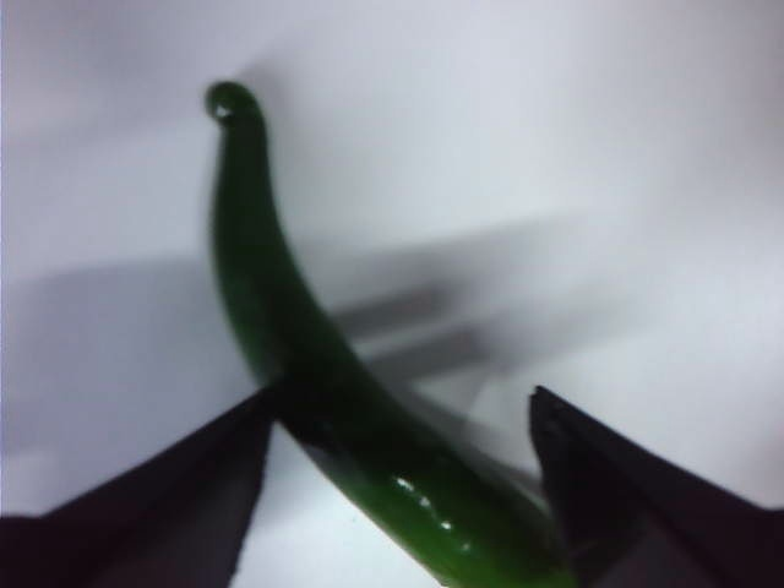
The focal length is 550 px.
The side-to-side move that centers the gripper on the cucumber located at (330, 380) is 1.5 centimeters left.
